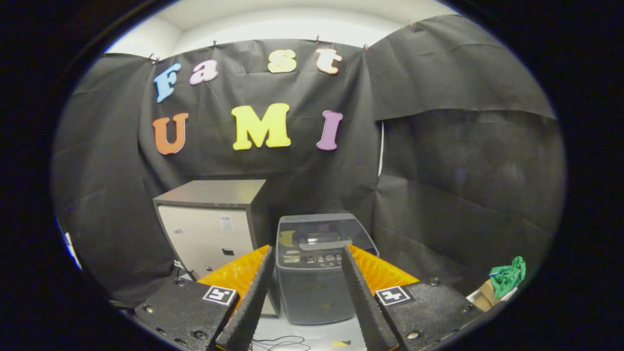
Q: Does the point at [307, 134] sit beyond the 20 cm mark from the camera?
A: Yes
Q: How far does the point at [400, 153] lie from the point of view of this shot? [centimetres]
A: Roughly 47.2 cm
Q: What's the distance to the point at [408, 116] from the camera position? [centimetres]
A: Roughly 45.4 cm
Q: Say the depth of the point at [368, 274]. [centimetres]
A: Roughly 9.1 cm
